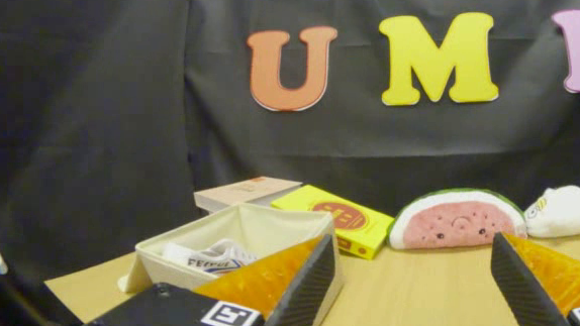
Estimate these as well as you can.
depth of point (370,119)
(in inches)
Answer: 38.0 in or so.
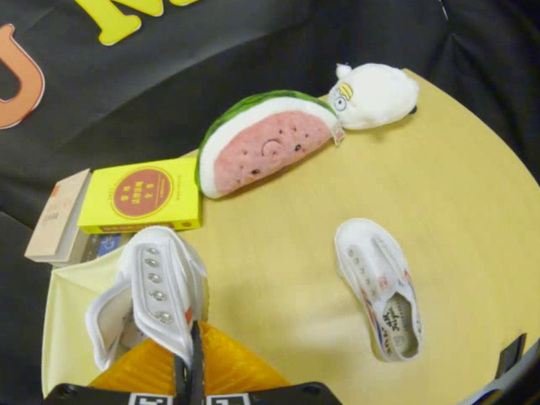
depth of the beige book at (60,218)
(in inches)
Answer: 19.4 in or so.
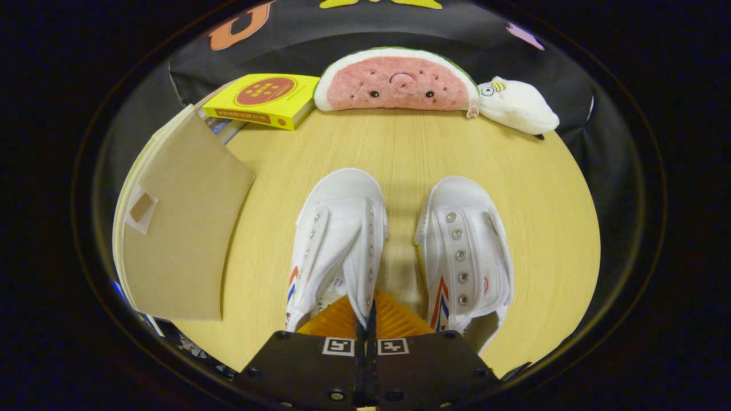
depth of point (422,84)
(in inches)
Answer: 8.6 in or so.
